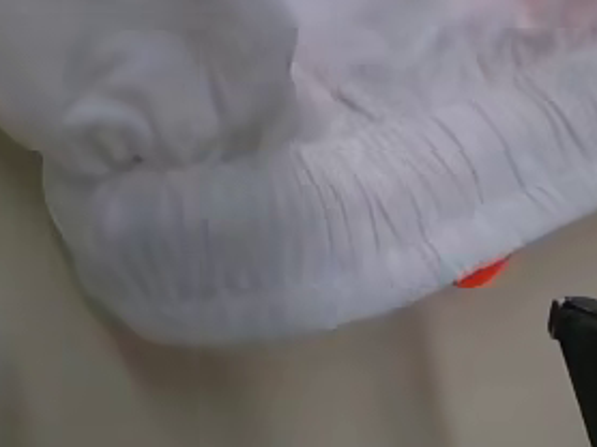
[request] What is the direct line distance between point [499, 22] and point [374, 394] in centimetres? A rough figure will do. Just the number.
[reply] 6
[request] Range to point [147, 132] in centimetres? A rough figure will do. Just the number.
[reply] 11
[request] Determine whether point [187, 233] is positioned at a distance of less than 5.3 cm from the camera. Write 1 for yes and 0 for no.
[reply] 0
[request] Which one is more in the foreground, point [374, 394] or point [233, 250]?
[reply] point [233, 250]
[request] Depth reading at point [499, 22] in centimetres? A rough figure will do. Just the number.
[reply] 14
[request] Looking at this photo, what's the depth of point [361, 108] in centimetres? A rough figure will do. Just the number.
[reply] 13
[request] Can you measure point [233, 250] to point [147, 132] in centimetres? A rough figure will do. Just the number.
[reply] 2
